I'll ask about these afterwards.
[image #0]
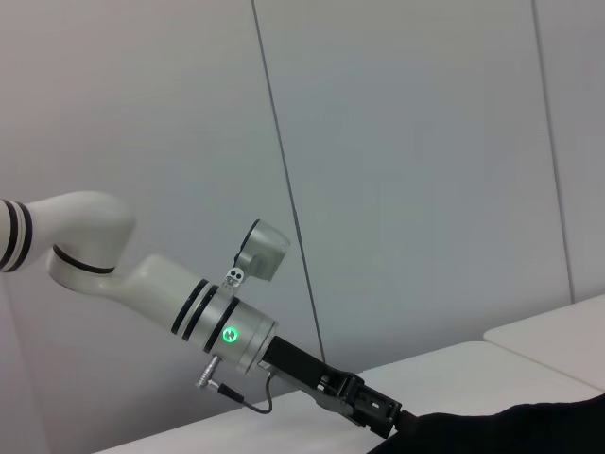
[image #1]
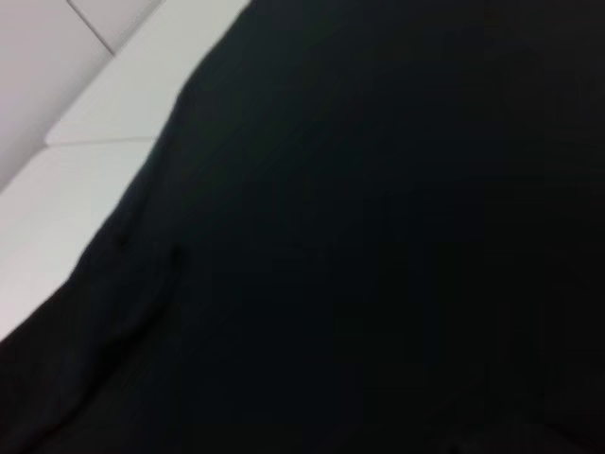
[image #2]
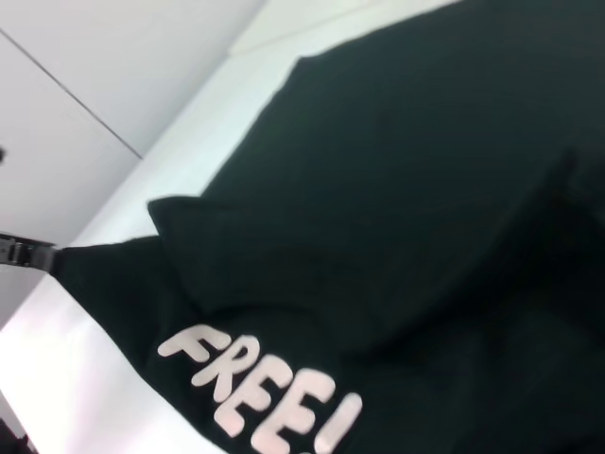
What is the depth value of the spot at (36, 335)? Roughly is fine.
about 71 centimeters
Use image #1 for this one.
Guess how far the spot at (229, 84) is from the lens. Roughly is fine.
about 58 centimeters
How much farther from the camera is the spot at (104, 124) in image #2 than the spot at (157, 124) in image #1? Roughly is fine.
35 centimeters
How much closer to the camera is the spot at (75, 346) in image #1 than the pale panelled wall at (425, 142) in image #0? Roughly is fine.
44 centimeters
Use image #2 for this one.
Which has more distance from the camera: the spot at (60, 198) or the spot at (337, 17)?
the spot at (60, 198)
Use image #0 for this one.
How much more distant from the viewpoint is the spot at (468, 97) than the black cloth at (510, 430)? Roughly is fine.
about 30 centimeters
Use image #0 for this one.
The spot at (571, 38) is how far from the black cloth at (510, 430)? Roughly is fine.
about 60 centimeters
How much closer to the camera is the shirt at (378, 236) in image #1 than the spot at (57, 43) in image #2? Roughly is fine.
57 centimeters
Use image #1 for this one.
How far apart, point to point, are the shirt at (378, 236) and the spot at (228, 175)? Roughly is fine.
about 18 centimeters
